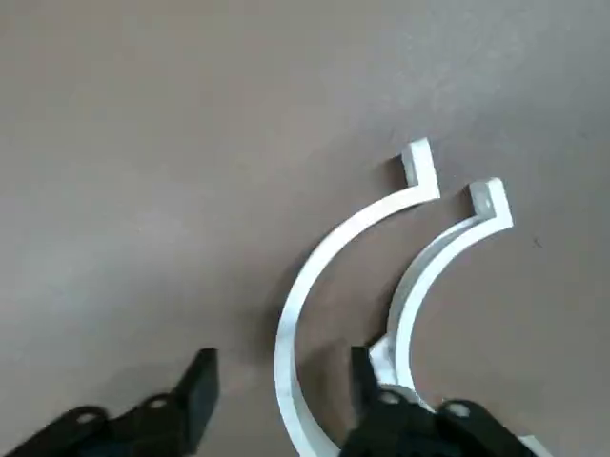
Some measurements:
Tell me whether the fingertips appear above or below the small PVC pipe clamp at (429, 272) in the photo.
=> Below
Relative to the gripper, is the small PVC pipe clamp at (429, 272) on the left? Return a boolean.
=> False
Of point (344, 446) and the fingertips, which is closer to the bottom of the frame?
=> Point (344, 446)
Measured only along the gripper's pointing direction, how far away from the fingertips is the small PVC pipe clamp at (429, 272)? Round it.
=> 1 cm
